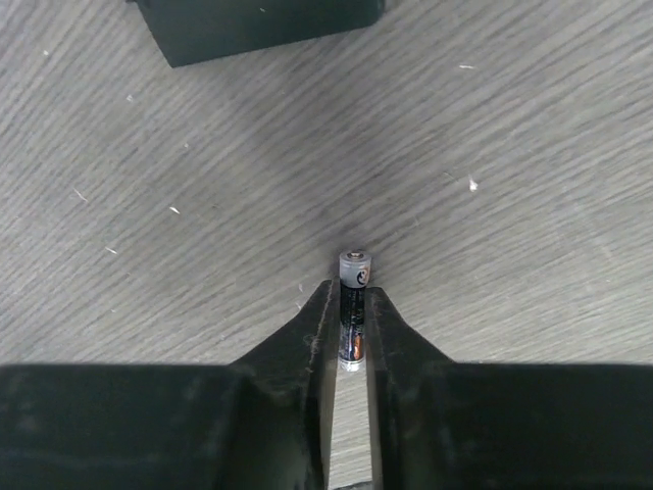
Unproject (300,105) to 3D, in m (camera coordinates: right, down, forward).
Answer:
(-0.007, -0.038, 0.120)

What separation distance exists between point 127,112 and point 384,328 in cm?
9.6

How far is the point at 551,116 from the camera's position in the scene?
0.11 metres

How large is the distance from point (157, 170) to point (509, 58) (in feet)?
0.35

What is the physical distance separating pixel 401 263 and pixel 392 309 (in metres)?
0.03

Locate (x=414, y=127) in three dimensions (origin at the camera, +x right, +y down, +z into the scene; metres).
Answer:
(0.024, -0.032, 0.118)

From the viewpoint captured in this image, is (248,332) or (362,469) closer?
(248,332)

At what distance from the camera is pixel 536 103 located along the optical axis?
0.355 feet

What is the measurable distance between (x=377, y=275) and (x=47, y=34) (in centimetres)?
11.6

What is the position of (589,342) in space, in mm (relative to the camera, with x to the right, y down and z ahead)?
(95, 35, 151)

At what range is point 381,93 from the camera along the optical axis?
0.376ft

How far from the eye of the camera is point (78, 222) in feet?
0.53

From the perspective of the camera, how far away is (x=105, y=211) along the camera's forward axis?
0.15 meters

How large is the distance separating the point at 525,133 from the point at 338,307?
0.07m

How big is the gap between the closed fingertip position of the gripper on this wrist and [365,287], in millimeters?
6

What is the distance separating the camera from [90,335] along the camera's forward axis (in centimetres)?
19.8

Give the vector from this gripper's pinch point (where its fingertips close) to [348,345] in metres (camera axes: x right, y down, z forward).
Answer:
(-0.001, 0.017, 0.003)

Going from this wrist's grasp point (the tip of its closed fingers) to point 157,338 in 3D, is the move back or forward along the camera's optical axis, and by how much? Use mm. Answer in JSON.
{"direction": "forward", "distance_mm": 42}

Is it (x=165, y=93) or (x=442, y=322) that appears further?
(x=442, y=322)

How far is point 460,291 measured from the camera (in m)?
0.15

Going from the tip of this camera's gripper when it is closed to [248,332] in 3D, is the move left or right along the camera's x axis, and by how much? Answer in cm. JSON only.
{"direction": "left", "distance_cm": 4.0}

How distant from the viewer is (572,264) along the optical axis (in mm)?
134

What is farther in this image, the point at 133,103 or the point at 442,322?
the point at 442,322

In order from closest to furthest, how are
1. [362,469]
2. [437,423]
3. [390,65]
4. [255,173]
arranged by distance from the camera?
[437,423] → [390,65] → [255,173] → [362,469]

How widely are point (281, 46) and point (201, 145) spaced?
1.53 inches

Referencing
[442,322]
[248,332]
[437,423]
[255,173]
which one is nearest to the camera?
[437,423]

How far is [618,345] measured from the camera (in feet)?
0.49
